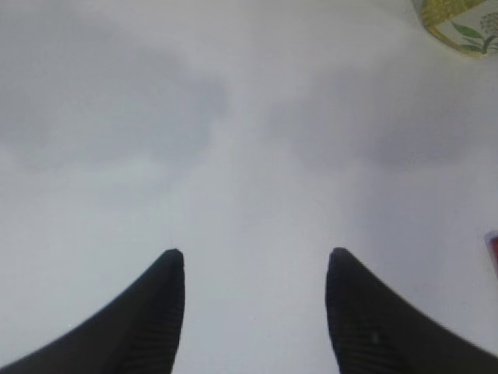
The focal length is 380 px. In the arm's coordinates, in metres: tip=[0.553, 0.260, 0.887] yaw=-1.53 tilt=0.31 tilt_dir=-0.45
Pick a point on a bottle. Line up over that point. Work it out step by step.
Bottle: at (464, 23)
Going straight down, the gripper lands at: (225, 209)
Gap right in the picture ≈ 0.129 m
Gap up in the picture ≈ 0.107 m
Picture right, in the arm's axes = (cos(yaw), sin(yaw)) = (cos(-1.53), sin(-1.53)) = (0.041, -0.999)
Picture up, in the arm's axes = (-sin(yaw), cos(yaw)) = (0.999, 0.041)
Move = gap right * picture right + gap up * picture up = 0.129 * (0.041, -0.999) + 0.107 * (0.999, 0.041) = (0.112, -0.124) m
New position = tip + move = (0.553, 0.260) + (0.112, -0.124) = (0.665, 0.136) m
Length of the move = sqrt(0.112^2 + (-0.124)^2) = 0.167 m
Already lined up (within 0.02 m)? 0.167 >= 0.02, so no
